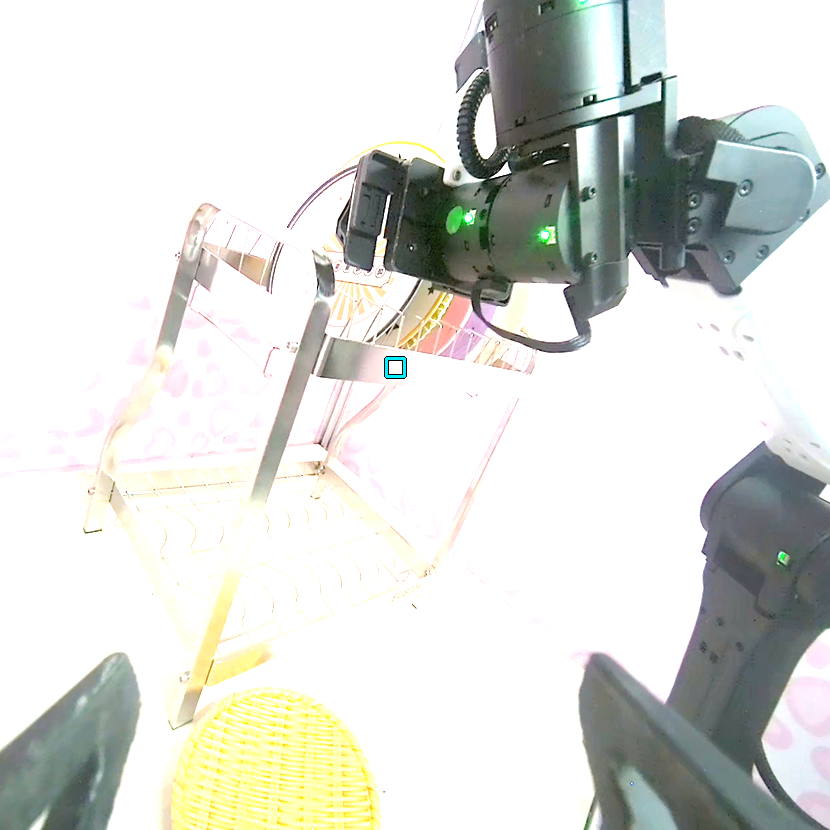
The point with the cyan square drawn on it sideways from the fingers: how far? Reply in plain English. It comes to 0.034 metres right.
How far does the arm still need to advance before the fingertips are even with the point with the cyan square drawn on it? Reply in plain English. Approximately 0.302 metres.
